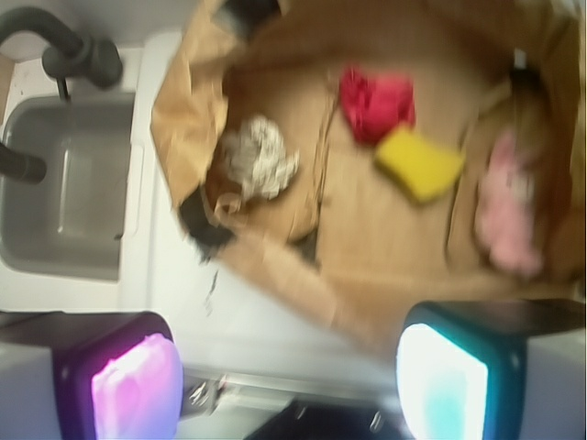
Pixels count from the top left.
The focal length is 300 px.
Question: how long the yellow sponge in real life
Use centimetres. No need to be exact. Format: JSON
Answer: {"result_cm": 6}

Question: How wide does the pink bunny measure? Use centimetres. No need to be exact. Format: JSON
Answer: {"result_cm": 4}

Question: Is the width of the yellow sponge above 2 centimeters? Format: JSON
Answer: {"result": true}

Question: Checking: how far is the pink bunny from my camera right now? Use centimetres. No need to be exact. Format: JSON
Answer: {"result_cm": 20}

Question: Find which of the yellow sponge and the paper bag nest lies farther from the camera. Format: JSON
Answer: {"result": "paper bag nest"}

